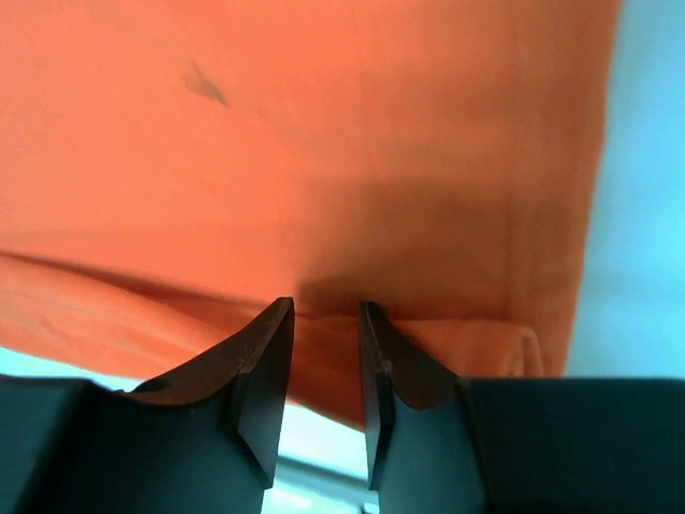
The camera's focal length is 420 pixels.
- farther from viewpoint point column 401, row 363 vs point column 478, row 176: Point column 478, row 176.
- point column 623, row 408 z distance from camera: 3 centimetres.
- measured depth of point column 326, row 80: 11 centimetres.
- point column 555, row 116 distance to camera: 10 centimetres.
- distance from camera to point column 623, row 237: 11 centimetres.
